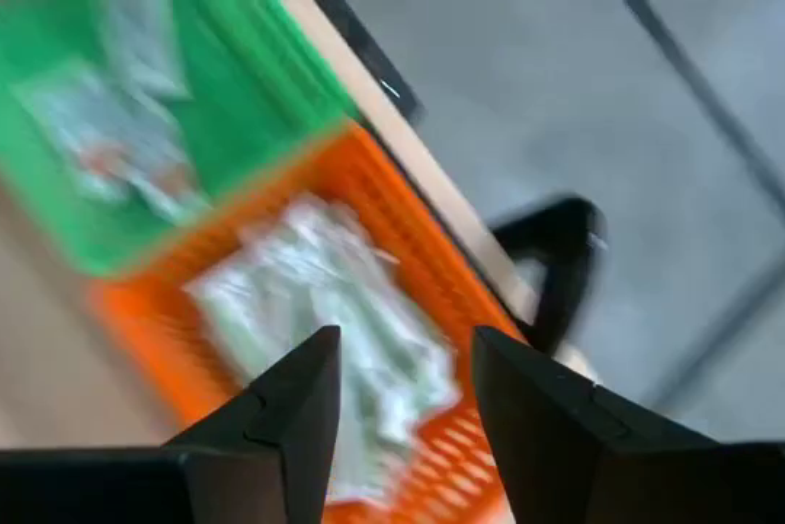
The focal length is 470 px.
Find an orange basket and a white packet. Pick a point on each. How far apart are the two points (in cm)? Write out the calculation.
Orange basket: at (451, 492), depth ~ 18.5 cm
White packet: at (144, 51), depth ~ 21.3 cm
Difference across the image ~ 23.1 cm
Depth difference = 21.3 - 18.5 = 2.8 cm
Total distance = sqrt(difference across the image**2 + depth difference**2) = sqrt(23.1**2 + 2.8**2) = 23.3 cm
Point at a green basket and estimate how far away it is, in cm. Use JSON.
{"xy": [269, 99], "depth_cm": 22.1}
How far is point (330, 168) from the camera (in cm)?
19.9
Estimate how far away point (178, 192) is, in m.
0.20
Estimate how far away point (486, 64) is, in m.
1.24
